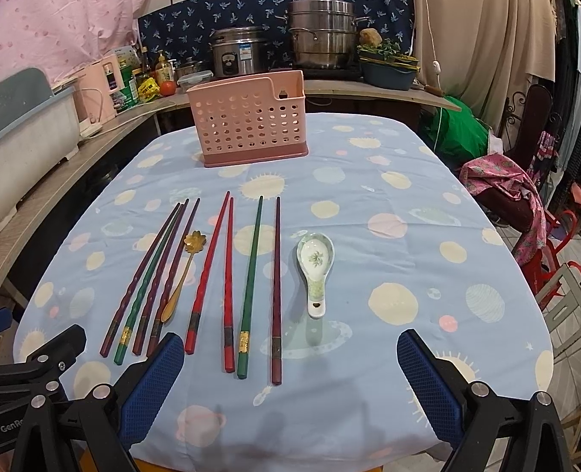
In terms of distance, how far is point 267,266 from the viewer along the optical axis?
267mm

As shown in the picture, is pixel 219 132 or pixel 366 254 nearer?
pixel 366 254

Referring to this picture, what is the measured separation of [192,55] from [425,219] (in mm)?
1467

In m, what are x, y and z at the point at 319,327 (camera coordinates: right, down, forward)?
(0.024, 0.076, 0.212)

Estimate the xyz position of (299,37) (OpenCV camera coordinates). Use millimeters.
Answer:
(34, -788, 828)

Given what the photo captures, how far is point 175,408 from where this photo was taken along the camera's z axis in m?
0.161

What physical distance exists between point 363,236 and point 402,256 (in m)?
0.050

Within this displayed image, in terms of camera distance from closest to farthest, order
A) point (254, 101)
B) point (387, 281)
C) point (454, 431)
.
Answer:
point (454, 431) → point (387, 281) → point (254, 101)

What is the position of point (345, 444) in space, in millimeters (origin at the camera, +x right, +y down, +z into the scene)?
(38, 143, 138)

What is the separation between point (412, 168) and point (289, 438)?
41.8 cm

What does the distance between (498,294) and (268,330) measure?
0.243 meters

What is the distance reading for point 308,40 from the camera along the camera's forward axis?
2.683 feet

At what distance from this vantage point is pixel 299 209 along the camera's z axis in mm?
330

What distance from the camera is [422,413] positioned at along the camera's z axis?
0.478ft

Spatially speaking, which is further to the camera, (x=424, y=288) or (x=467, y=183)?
(x=467, y=183)

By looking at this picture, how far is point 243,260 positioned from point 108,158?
0.713 metres

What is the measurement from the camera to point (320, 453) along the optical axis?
135 millimetres

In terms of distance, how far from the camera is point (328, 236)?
0.957ft

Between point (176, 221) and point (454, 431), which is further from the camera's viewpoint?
point (176, 221)

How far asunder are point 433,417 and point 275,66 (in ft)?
5.014

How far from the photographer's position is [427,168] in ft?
1.329

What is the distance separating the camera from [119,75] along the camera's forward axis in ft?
2.157

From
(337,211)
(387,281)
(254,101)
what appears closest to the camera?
(387,281)
